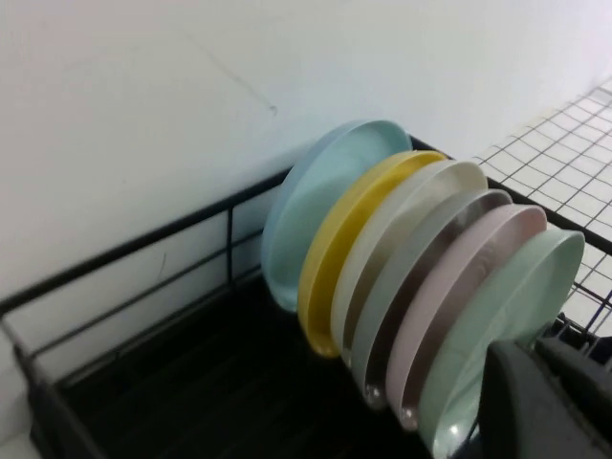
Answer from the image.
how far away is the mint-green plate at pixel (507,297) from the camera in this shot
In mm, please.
347 millimeters
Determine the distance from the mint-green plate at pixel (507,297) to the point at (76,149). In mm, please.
284 millimeters
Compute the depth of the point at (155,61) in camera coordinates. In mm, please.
381 millimeters
